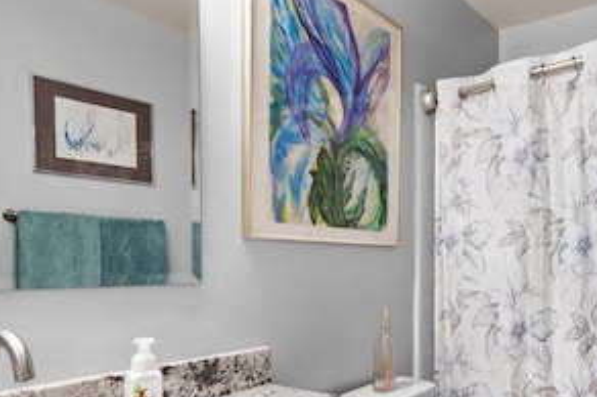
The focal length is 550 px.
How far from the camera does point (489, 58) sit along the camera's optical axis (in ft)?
8.76

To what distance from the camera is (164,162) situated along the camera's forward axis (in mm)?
1352

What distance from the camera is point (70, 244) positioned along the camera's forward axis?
3.91 ft

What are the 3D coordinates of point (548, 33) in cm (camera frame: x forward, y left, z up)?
(257, -123, 80)

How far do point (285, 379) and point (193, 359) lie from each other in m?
0.33

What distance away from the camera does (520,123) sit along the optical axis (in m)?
1.90

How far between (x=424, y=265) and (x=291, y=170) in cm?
80

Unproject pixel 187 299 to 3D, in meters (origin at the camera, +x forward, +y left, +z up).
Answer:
(1.36, 0.25, -0.25)

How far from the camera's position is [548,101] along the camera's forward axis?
185 centimetres

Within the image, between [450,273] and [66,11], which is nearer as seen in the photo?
[66,11]

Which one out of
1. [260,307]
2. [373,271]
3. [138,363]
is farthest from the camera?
[373,271]

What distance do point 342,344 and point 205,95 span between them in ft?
2.80

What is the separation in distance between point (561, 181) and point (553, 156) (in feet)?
0.32

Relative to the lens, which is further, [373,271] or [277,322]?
[373,271]

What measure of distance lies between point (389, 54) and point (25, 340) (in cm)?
145

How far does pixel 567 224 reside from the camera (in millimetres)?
1718

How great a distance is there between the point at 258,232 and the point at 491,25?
1.85m

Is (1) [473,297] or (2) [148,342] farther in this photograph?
(1) [473,297]

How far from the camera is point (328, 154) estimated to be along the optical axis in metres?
1.75

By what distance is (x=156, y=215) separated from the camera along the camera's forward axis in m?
1.33

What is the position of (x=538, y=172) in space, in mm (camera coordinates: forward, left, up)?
(1842, -861, 96)

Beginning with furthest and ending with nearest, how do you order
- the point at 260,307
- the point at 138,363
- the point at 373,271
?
the point at 373,271 > the point at 260,307 > the point at 138,363

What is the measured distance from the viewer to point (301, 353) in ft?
5.26
